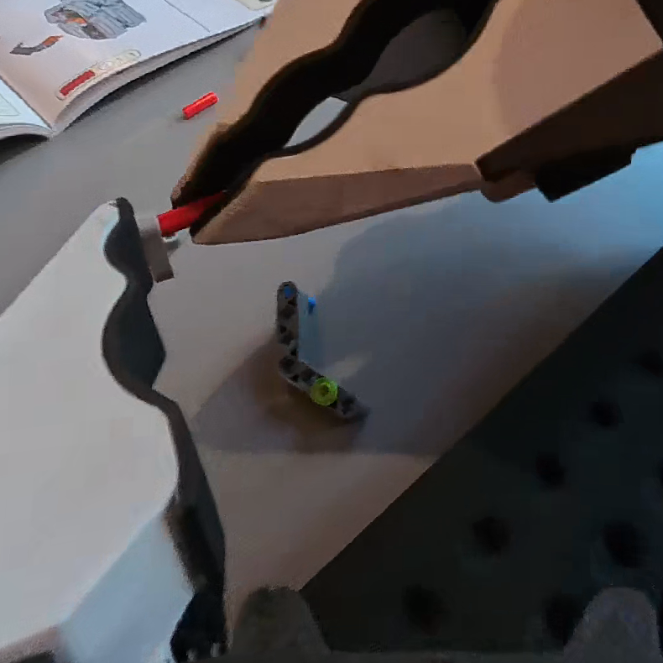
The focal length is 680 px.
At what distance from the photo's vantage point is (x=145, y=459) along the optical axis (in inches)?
3.23

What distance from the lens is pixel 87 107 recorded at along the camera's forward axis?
314mm

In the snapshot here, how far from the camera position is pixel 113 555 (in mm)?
73

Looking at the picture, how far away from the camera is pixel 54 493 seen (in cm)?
8.0

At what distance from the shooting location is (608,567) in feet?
0.51

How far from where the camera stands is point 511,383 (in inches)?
8.15

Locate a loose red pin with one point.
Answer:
(199, 105)

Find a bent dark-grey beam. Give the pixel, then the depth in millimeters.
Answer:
[306,357], 227 millimeters

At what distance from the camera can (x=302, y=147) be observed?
0.13 meters

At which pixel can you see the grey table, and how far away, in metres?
[441, 305], 0.227 metres

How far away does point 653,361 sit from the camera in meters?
0.18
